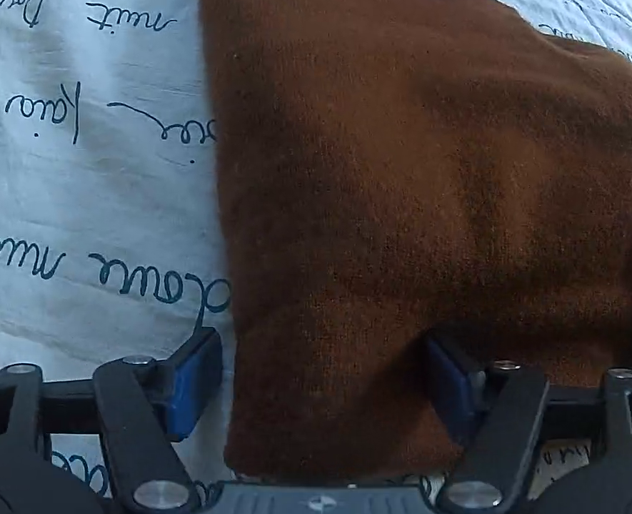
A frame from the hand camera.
Input: Can you tell me which is farther away, point (x=250, y=350) or point (x=7, y=205)?
Output: point (x=7, y=205)
Input: Could you work out the distance between the brown garment located at (x=433, y=164) and point (x=437, y=395) in cm? Leave out the unit.
Output: 7.5
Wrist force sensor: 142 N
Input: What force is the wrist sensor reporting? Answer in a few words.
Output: 142 N
Input: The brown garment located at (x=433, y=164) — depth in cm? Leave out the unit.
Output: 16.4
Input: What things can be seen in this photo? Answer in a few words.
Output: Folded cloth, printed sheet, gripper
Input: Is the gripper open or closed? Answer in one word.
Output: Open
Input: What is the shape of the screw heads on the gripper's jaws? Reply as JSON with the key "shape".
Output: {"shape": "round"}
